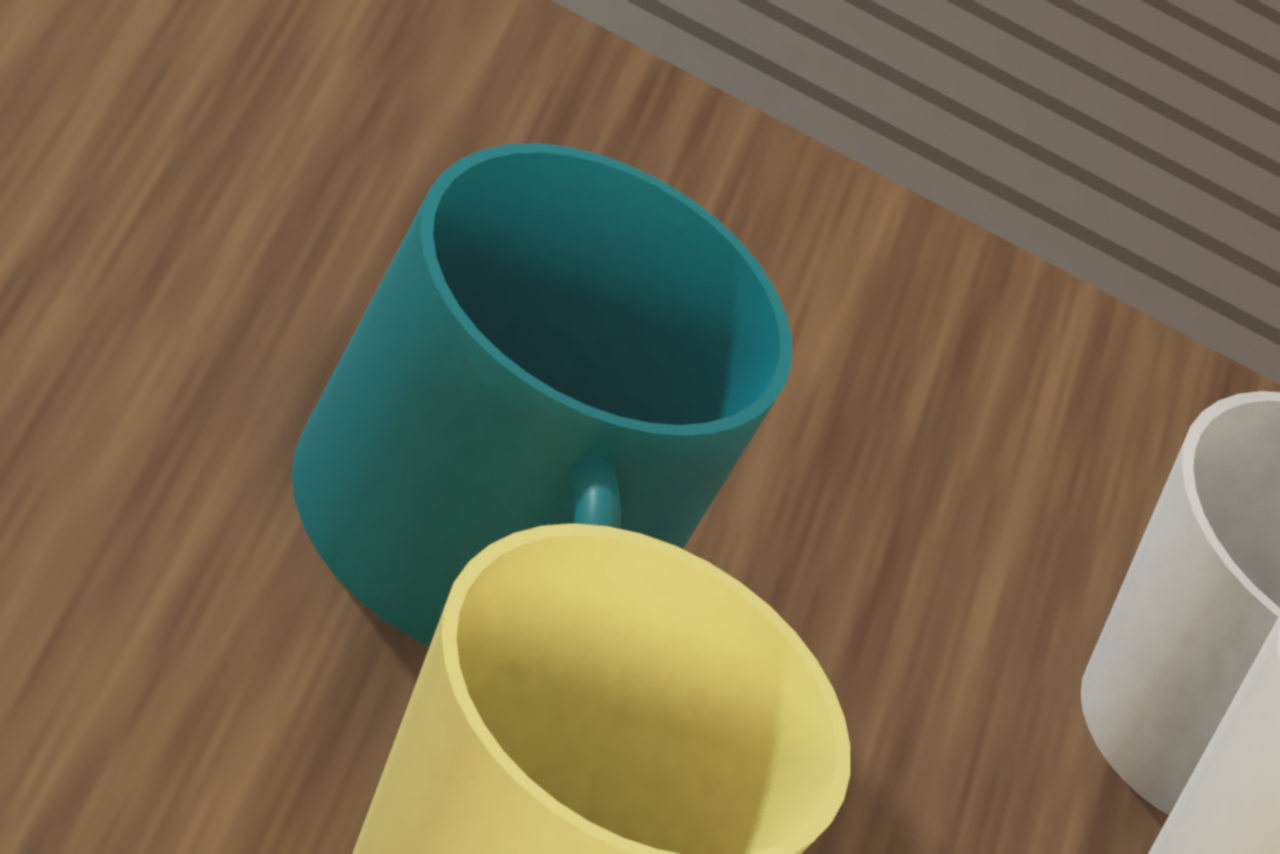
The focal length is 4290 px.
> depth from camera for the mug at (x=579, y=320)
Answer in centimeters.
100.8 cm
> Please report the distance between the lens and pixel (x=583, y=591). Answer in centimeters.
85.9 cm
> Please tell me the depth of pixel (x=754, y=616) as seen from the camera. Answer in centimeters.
85.6 cm
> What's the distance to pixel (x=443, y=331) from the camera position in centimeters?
92.2 cm
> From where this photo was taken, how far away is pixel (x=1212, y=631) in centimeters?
98.7 cm
